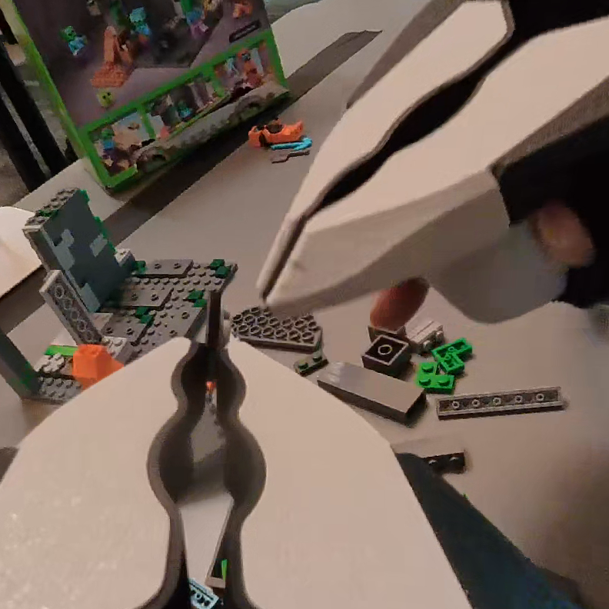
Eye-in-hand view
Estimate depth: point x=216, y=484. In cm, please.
About 27 cm.
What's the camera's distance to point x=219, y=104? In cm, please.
About 57 cm.
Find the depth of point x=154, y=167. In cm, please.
About 56 cm.
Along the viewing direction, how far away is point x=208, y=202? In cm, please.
About 49 cm.
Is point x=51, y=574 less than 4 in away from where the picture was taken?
Yep.
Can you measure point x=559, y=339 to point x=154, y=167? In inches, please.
About 15 in.
